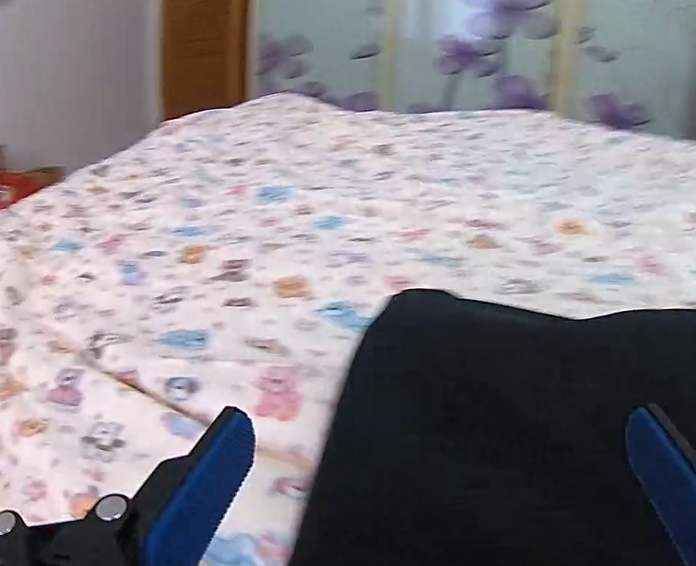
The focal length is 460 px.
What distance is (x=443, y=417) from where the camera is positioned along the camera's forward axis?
0.214m

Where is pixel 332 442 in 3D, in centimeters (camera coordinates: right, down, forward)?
(-1.0, 7.7, 21.4)

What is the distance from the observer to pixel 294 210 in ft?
1.817

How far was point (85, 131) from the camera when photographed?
2448mm

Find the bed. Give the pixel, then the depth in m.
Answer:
[370,216], 0.533 m

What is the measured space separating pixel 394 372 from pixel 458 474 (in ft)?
0.231

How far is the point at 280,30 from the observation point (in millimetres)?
2101

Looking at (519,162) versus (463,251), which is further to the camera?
(519,162)

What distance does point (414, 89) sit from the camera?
81.07 inches

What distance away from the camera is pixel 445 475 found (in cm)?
18.9

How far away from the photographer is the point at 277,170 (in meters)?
0.702

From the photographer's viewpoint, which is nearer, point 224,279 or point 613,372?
point 613,372

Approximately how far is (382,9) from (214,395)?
2.160 meters

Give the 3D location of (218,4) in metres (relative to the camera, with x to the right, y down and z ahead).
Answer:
(-0.946, -1.795, 2.516)

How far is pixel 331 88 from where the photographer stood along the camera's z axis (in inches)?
85.66

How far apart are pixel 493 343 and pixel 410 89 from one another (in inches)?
81.66

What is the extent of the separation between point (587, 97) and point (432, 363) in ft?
6.985

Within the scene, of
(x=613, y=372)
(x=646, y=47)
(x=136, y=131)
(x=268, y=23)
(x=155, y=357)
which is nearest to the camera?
(x=613, y=372)
